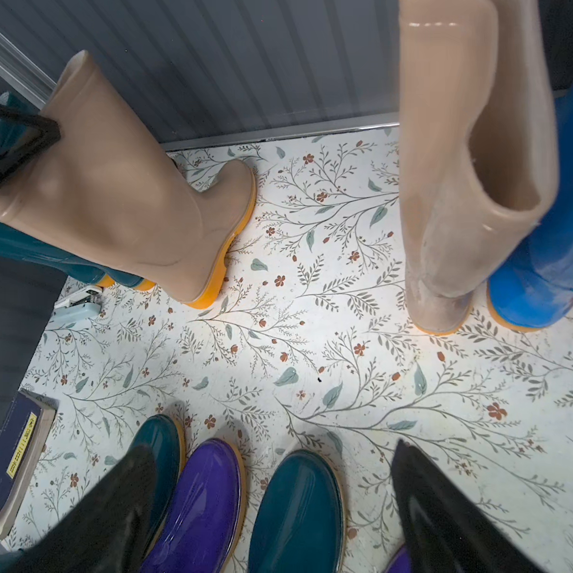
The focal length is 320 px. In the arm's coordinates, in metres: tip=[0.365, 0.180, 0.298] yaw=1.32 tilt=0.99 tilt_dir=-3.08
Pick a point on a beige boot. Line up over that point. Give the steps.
Beige boot: pixel (111, 198)
Where the gripper would land: (394, 455)
Error right in the picture ≈ -0.221 m
Error up in the picture ≈ 0.217 m
Picture right, in the arm's axes = (cos(yaw), sin(yaw)) = (cos(1.32), sin(1.32)) = (0.248, 0.969)
Picture up, in the arm's axes = (-sin(yaw), cos(yaw)) = (-0.969, 0.248)
Move = error right × picture right + error up × picture up = -0.221 × (0.248, 0.969) + 0.217 × (-0.969, 0.248) = (-0.265, -0.160) m
New position = tip + move = (0.365, 0.180) + (-0.265, -0.160) = (0.100, 0.020) m
Distance to move = √((-0.265)² + (-0.160)²) = 0.310 m
Already lined up (within 0.02 m)? 0.310 ≥ 0.02, so no
